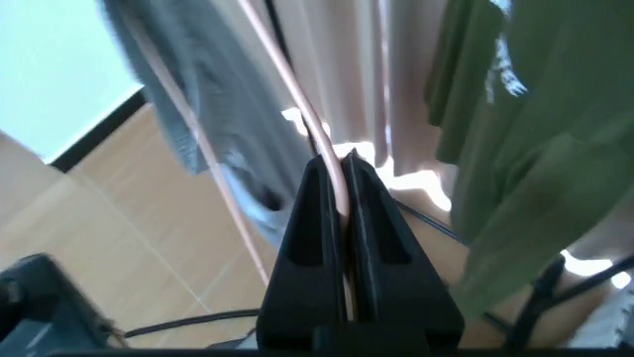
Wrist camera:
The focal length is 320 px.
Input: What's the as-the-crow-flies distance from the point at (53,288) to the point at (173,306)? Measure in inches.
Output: 31.3 inches
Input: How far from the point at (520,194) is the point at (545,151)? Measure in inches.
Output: 2.2 inches
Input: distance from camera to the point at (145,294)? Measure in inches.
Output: 46.5 inches
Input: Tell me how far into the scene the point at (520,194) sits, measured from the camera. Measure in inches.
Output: 12.5 inches
